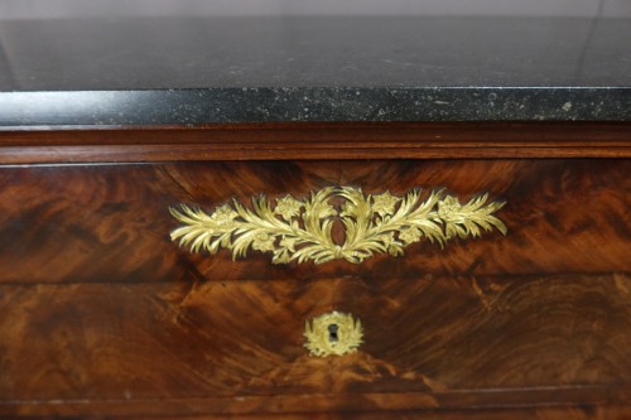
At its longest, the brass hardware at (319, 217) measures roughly 233mm.
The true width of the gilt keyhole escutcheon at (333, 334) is 45mm.
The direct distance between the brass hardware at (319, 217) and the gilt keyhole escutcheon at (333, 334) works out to 107mm.
